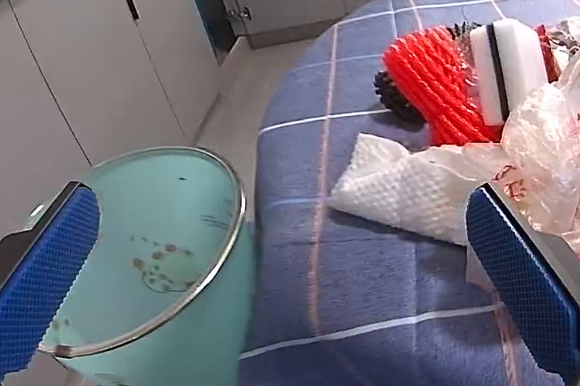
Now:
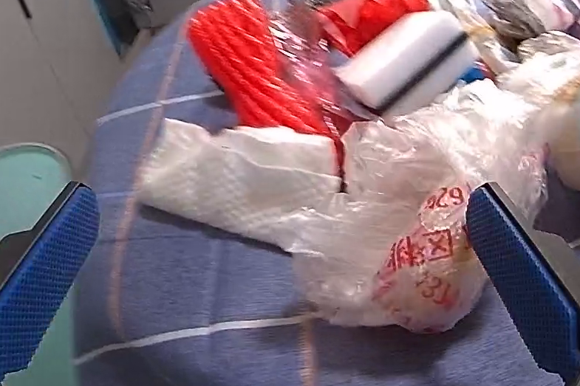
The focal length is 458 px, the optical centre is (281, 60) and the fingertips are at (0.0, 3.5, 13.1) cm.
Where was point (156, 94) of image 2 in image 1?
[323, 107]
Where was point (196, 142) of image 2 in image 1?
[397, 156]
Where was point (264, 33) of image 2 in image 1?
[457, 62]
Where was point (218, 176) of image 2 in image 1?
[423, 186]
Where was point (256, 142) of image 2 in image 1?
[461, 158]
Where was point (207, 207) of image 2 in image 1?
[407, 213]
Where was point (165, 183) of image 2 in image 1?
[366, 191]
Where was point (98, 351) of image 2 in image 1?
[280, 345]
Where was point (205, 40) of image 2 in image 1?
[407, 66]
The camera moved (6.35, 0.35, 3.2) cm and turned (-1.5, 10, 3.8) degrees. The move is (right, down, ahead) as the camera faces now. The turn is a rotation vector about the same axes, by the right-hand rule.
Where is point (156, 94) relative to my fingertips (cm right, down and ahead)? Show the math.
Same point in image 1: (323, 107)
Lens distortion: small
Corrected for the turn = (323, 107) rotated by (1.5, -10, -3.8) degrees = (246, 95)
Parallax in x = 246 - 156 = 90 px
Pixels from centre = 246 - 281 = -35 px
Depth = (focal length · move right - pixels from centre · move ahead) / parallax = (458 · 6.35 - (-35) · 3.2) / 90 = (2908.3 - (-112)) / 90 = 3020.3 / 90 = 33.6 cm
Right of the camera ≈ -9.4 cm
Down from the camera ≈ 2.5 cm
Offset = (right, down, depth) - fingertips = (-9.4, 2.5, 33.6) - (0.0, 3.5, 13.1) = (-9.4, -1.0, 20.5) cm
Would closing now pinch that exact spot? no
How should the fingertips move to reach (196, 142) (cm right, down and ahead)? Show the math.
Same point in image 1: (397, 156)
Lens distortion: small
Corrected for the turn = (397, 156) rotated by (1.5, -10, -3.8) degrees = (320, 136)
Parallax in x = 320 - 196 = 124 px
Pixels from centre = 320 - 281 = 39 px
Depth = (focal length · move right - pixels from centre · move ahead) / parallax = (458 · 6.35 - 39 · 3.2) / 124 = (2908.3 - 124.8) / 124 = 2783.5 / 124 = 22.4 cm
Right of the camera ≈ -4.3 cm
Down from the camera ≈ 4.1 cm
Offset = (right, down, depth) - fingertips = (-4.3, 4.1, 22.4) - (0.0, 3.5, 13.1) = (-4.3, 0.6, 9.3) cm
Would closing now pinch that exact spot? no
